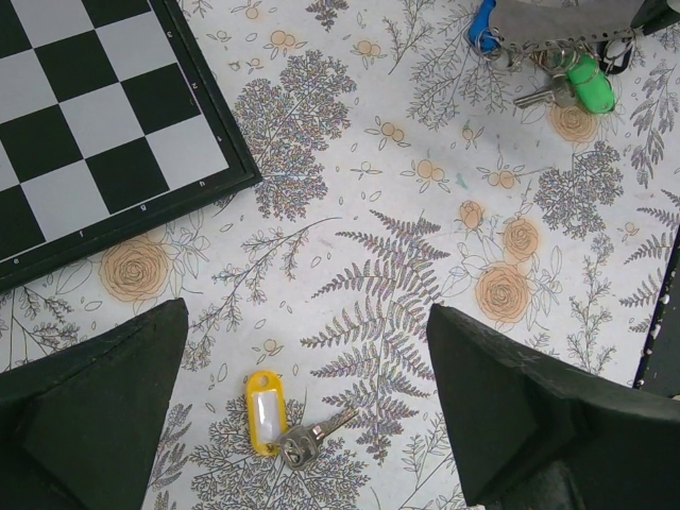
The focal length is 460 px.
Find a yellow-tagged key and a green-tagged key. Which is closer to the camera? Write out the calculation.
Yellow-tagged key: at (267, 414), depth ~ 26.6 cm
Green-tagged key: at (585, 77), depth ~ 32.7 cm
Compare the depths: 26.6 < 32.7
Closer: yellow-tagged key
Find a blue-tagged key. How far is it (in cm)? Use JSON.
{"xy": [482, 41], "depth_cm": 32.8}
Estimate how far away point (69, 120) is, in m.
0.255
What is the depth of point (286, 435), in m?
0.267
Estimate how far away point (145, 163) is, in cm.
25.9
